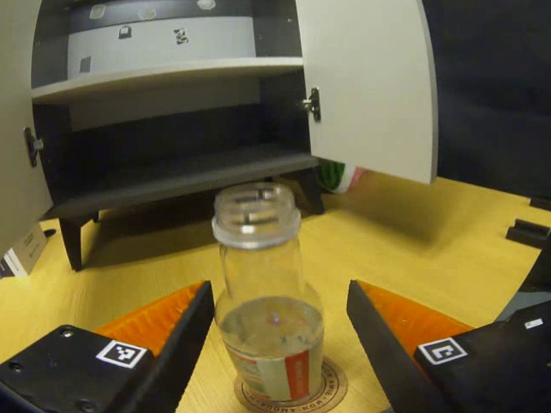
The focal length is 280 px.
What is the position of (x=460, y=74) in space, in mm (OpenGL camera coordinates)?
(703, 530, -741)

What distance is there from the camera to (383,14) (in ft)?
0.729

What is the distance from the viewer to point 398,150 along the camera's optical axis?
295 millimetres

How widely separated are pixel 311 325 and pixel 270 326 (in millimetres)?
21

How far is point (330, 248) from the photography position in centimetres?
41.2

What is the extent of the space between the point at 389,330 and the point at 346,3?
0.400 metres

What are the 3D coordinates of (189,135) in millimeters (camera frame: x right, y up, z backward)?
(-205, 186, -608)

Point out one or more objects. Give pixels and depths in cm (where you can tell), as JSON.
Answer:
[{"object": "coaster", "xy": [293, 410]}, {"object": "cabinet", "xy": [168, 71], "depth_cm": 30.6}, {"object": "bottle", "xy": [269, 295], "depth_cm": 12.0}]

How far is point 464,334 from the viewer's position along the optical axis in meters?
0.073

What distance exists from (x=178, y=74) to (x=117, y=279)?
358 millimetres

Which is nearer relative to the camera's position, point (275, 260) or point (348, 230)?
point (275, 260)

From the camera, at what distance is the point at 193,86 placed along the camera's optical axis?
55.4cm

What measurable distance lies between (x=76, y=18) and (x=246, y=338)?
0.773 m

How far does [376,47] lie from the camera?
25.9cm

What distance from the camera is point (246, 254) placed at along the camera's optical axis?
0.109 meters

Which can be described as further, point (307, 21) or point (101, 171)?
point (101, 171)

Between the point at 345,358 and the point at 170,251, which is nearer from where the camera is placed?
the point at 345,358

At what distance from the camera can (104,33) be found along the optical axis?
1.393 feet
